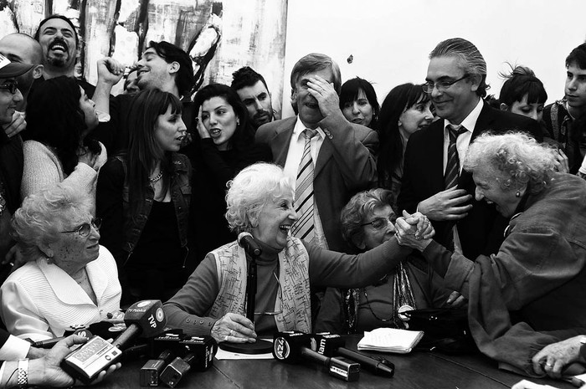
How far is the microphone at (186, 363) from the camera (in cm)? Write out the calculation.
Edge pixels: (158, 377), (216, 344)
Physical span across the view: about 24.0 cm
Apparent span = sqrt((216 - 158)^2 + (377 - 344)^2) = 67 px
Focal length: about 730 px
Depth = focal length * physical span / apparent span = 730 * 24.0 / 67 = 261.5 cm
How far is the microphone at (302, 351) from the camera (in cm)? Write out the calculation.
Edge pixels: (272, 341), (359, 367)
Physical span across the view: about 34.1 cm
Apparent span = sqrt((359 - 272)^2 + (367 - 341)^2) = 91 px
Depth = focal length * physical span / apparent span = 730 * 34.1 / 91 = 273.5 cm
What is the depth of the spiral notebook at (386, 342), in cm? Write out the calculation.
Edge pixels: (361, 337), (418, 342)
Physical span across the view: about 24.2 cm
Apparent span = sqrt((418 - 361)^2 + (342 - 337)^2) = 57 px
Depth = focal length * physical span / apparent span = 730 * 24.2 / 57 = 309.9 cm
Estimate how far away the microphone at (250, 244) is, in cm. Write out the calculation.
Edge pixels: (239, 234), (260, 255)
Physical span across the view: about 11.3 cm
Apparent span = sqrt((260 - 239)^2 + (255 - 234)^2) = 30 px
Depth = focal length * physical span / apparent span = 730 * 11.3 / 30 = 275.0 cm
